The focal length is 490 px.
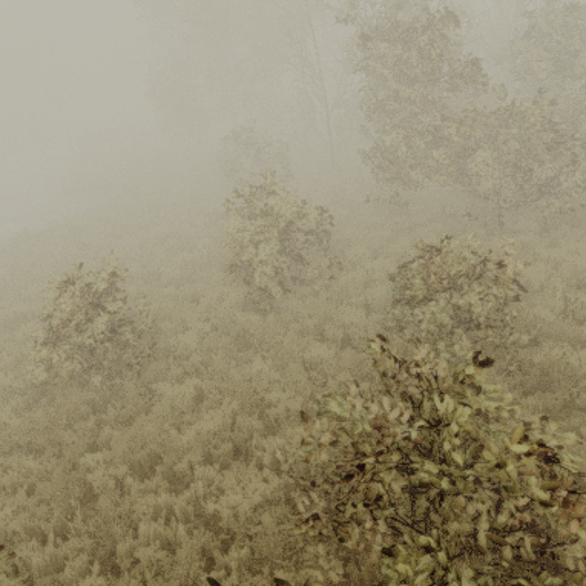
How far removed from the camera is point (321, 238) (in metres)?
11.1

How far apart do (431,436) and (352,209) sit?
11732mm

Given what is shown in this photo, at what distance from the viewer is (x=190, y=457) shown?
20.9 ft

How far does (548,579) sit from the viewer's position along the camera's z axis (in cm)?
436

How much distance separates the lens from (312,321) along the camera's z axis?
9.23 m

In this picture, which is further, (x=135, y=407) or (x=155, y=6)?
(x=155, y=6)

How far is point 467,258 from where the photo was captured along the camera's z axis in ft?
24.4

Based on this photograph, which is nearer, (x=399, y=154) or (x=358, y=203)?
(x=399, y=154)

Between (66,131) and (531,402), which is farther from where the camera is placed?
(66,131)

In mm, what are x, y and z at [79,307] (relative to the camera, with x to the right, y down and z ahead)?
(-3450, 217, 7596)

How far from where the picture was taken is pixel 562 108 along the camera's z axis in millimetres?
13892

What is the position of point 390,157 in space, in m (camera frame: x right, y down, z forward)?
(2.49, -3.59, 12.88)

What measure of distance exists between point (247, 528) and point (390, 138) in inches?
383

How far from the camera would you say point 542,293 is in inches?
355

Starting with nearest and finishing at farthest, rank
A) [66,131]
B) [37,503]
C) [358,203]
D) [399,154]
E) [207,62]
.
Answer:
[37,503] < [399,154] < [358,203] < [207,62] < [66,131]

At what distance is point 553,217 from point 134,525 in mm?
11276

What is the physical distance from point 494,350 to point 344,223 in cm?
807

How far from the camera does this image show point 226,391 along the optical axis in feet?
24.2

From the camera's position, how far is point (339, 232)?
1394 cm

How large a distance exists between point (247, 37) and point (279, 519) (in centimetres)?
2828

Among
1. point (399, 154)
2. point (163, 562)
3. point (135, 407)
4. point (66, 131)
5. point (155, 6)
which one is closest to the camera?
point (163, 562)

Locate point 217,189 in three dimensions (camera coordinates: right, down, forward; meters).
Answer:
(-3.33, -4.53, 20.63)
